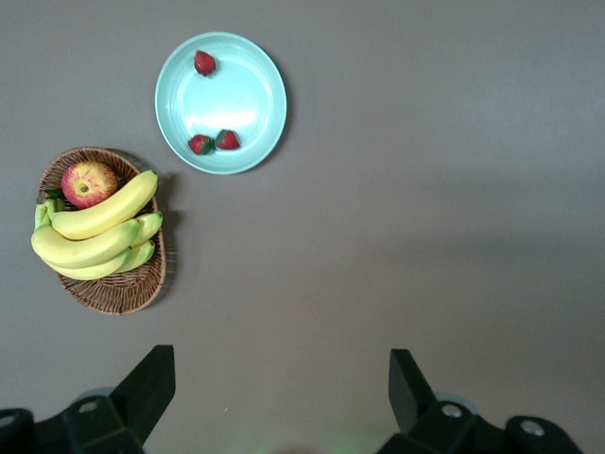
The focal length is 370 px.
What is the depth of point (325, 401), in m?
0.654
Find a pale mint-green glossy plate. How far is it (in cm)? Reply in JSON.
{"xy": [240, 98], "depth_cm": 54.9}
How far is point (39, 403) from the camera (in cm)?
71.7
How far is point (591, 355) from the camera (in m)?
0.590
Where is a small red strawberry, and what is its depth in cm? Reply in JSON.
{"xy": [200, 144], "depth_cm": 54.6}
